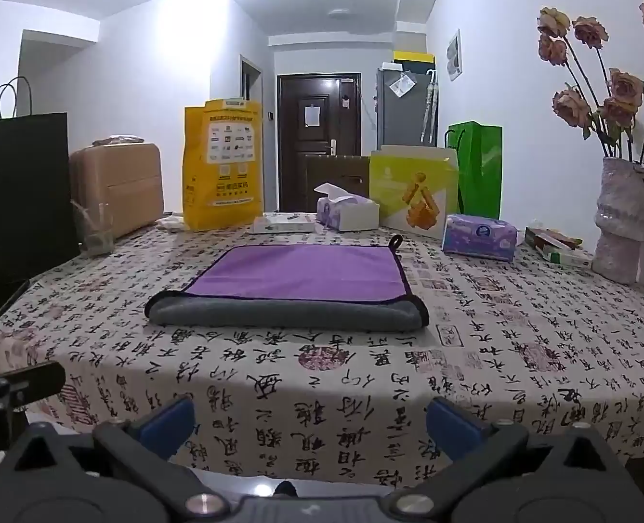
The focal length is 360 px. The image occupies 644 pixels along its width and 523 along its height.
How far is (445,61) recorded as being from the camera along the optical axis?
2.58m

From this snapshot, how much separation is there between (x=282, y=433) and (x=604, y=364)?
12.98 inches

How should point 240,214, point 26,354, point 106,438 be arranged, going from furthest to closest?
point 240,214 → point 26,354 → point 106,438

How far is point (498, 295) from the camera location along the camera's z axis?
0.44 metres

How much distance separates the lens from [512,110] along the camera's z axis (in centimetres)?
133.6

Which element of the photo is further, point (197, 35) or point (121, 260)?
point (197, 35)

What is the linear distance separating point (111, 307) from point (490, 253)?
0.61 metres

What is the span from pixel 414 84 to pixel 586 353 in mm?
3358

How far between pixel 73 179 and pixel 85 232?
15.3cm

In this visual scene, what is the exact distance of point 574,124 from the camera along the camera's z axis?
18.94 inches

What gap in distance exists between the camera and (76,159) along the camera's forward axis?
2.161 ft

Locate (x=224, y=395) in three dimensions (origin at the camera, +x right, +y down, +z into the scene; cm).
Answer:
(-7.8, 10.5, 26.3)

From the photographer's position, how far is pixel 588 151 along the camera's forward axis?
0.78m

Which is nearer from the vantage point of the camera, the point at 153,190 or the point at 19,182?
the point at 19,182

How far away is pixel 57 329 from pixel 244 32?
13.888 ft

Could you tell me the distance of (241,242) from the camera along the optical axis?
0.69 m

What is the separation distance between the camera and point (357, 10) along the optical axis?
135.54 inches

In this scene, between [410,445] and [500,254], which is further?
[500,254]

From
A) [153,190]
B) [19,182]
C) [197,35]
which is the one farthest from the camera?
[197,35]

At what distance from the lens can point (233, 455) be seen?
27.6 centimetres

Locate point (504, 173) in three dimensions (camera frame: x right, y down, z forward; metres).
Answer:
(0.848, -0.440, 1.497)

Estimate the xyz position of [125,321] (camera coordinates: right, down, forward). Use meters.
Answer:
(-0.226, 0.063, 0.363)

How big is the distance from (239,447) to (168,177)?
3.25 metres
